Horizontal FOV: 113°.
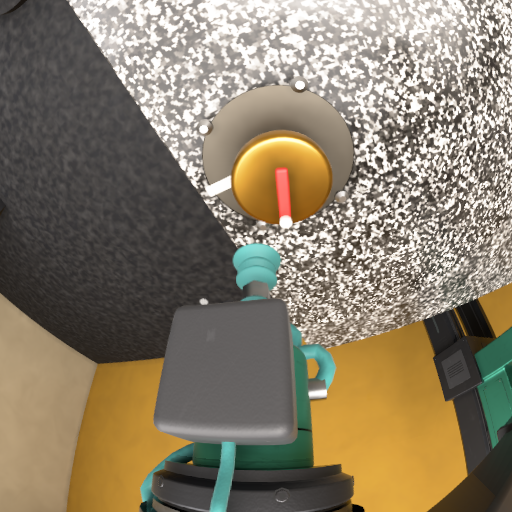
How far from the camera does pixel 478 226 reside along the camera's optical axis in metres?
0.240

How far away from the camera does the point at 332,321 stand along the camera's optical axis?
1.229 ft

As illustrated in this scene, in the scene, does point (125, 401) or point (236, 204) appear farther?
point (125, 401)

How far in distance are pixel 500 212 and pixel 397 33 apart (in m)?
0.252

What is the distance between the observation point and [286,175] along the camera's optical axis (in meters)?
0.152

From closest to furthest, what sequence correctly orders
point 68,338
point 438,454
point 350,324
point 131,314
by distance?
point 350,324 → point 438,454 → point 131,314 → point 68,338

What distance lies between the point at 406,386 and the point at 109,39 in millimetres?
1939

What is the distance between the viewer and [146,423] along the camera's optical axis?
200.1 cm

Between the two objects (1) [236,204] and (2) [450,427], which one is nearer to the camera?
(1) [236,204]

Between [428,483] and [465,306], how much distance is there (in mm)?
1088

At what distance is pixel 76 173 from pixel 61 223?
0.419 m

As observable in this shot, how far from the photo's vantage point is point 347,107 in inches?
6.71

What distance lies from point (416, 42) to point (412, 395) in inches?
71.36

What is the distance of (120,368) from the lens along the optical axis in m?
2.683

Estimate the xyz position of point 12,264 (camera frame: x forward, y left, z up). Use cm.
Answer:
(157.1, 212.6, -7.4)

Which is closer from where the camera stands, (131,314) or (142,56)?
(142,56)

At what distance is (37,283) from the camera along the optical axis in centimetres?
172.8

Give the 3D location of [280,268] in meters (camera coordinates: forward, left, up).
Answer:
(0.295, -0.028, -0.014)

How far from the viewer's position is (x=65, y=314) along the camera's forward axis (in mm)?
2047

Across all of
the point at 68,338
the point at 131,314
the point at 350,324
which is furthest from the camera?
the point at 68,338

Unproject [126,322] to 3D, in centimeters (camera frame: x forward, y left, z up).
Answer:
(203.2, 113.0, -58.0)

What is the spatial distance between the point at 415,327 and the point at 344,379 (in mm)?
638

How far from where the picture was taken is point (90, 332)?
2.254 meters
